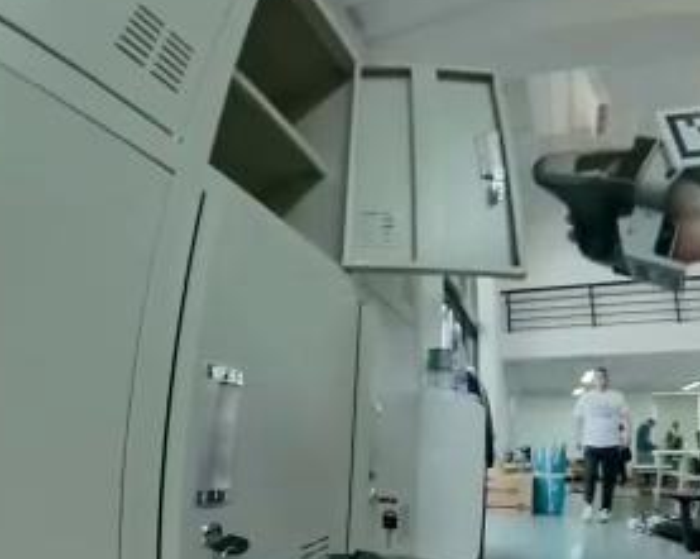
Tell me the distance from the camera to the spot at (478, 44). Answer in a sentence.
From the viewpoint of this photo, the spot at (478, 44) is 59.0 in away.

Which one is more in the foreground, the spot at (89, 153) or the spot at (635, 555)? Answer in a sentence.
For the spot at (89, 153) versus the spot at (635, 555), closer to the camera is the spot at (89, 153).

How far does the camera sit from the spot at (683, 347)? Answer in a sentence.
The distance from the camera to the spot at (683, 347) is 188.9 in.

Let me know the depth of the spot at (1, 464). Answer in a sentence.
The spot at (1, 464) sits 5.6 in from the camera.

